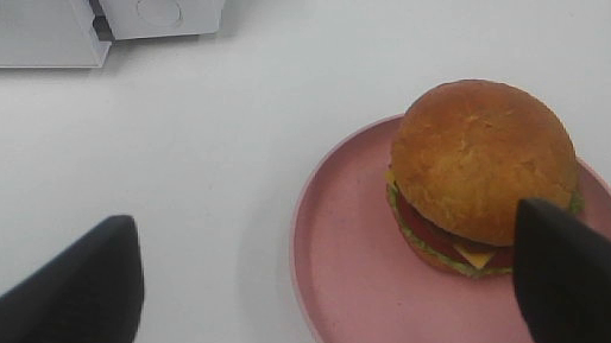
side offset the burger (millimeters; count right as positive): 82
